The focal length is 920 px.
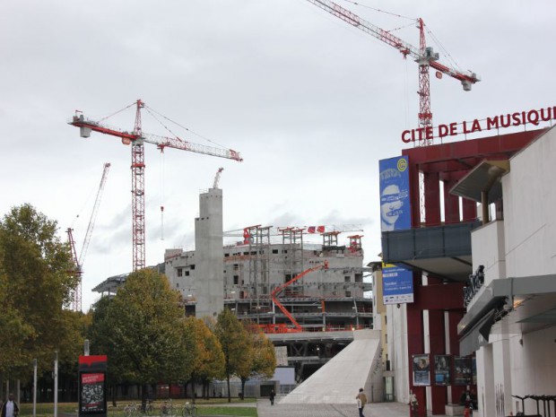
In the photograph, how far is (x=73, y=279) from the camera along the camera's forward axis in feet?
225

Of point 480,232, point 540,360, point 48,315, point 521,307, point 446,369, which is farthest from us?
point 48,315

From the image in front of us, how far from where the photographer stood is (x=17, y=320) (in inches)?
2215

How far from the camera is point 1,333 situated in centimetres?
5656

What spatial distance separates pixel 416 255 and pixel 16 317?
25261 millimetres

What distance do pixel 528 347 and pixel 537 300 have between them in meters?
14.7

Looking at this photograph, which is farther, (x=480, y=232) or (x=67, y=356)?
(x=67, y=356)

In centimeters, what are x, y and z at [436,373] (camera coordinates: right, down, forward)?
(956, 997, 5553)

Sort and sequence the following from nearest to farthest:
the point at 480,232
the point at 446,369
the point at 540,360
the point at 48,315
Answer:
1. the point at 540,360
2. the point at 480,232
3. the point at 446,369
4. the point at 48,315

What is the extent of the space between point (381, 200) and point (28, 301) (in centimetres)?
2622

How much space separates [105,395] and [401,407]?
35.9m

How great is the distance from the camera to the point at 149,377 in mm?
74625

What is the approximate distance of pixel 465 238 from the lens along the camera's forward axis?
5566 centimetres

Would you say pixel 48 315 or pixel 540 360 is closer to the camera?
pixel 540 360

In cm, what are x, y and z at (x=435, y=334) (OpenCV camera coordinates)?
(1129, 901, 6594)

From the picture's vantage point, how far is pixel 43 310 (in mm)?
66188

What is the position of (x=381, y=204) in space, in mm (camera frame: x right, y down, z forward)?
(7153, -310, 63469)

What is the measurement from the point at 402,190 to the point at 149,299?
24.3 m

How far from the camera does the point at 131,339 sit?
7381 centimetres

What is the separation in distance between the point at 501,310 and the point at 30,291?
4790 centimetres

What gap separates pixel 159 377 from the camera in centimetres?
7519

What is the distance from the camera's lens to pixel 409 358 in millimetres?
67625

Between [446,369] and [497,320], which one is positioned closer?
[497,320]
